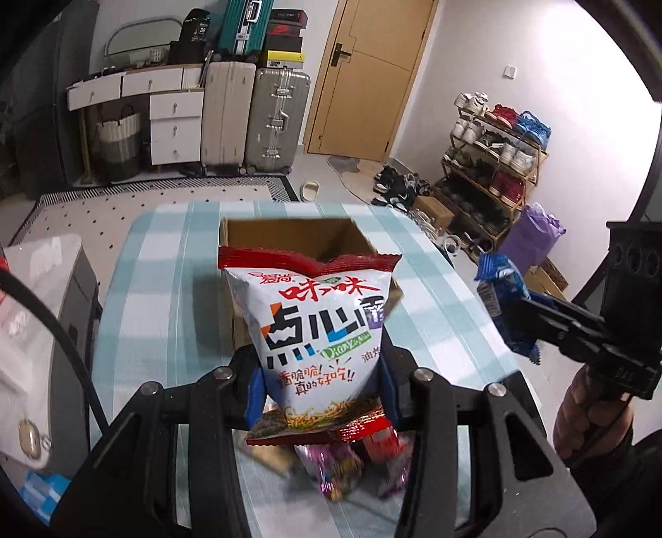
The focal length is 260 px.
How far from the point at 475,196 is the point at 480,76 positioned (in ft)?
4.761

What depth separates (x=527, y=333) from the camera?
151mm

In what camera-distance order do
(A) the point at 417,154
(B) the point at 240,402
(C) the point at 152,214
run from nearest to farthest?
1. (B) the point at 240,402
2. (C) the point at 152,214
3. (A) the point at 417,154

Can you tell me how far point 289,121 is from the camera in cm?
180.5

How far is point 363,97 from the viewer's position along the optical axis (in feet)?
8.437

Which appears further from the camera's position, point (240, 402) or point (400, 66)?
point (400, 66)

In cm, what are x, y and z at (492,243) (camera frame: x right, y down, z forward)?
(149.3, -13.9, 192.5)

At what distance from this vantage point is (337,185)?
7.534ft

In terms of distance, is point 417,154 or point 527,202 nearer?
point 527,202

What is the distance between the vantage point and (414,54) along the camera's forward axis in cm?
225.7

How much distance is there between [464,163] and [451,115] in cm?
76.7

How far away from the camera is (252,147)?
1873mm

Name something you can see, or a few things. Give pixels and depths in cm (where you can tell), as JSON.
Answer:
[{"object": "checked table", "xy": [166, 298], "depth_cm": 42.2}, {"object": "cardboard box", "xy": [289, 236]}, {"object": "white-and-red noodle snack bag", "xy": [318, 330], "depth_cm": 9.1}]

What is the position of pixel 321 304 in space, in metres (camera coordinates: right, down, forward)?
(-0.001, 0.017, 0.095)

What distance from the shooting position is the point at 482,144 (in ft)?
6.026

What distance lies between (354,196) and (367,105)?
1.404 meters

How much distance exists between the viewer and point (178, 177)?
5.826 ft

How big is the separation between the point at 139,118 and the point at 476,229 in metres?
3.130
